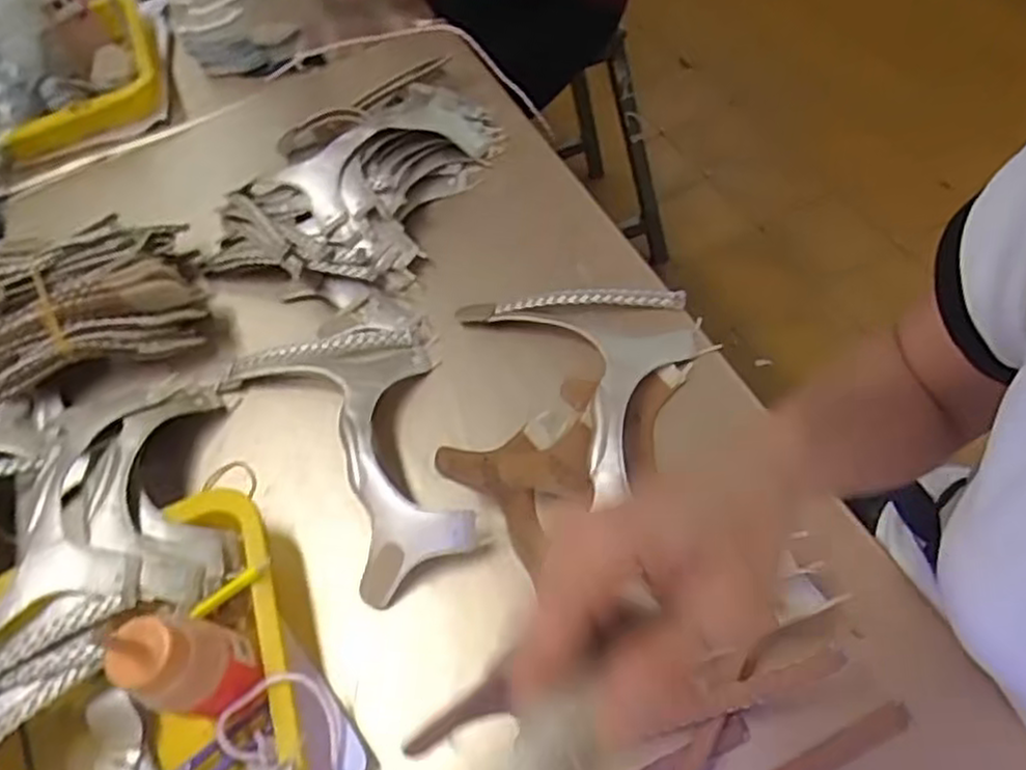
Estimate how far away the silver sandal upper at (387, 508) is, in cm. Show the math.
Opposite edges: (235, 360), (393, 600)
True size ≈ 21.1 cm
Size in pixels = √((393 − 235)² + (600 − 360)²) = 287 px
Focal length ≈ 770 px
Depth = focal length × true size / size in pixels = 770 × 21.1 / 287 = 56.6 cm
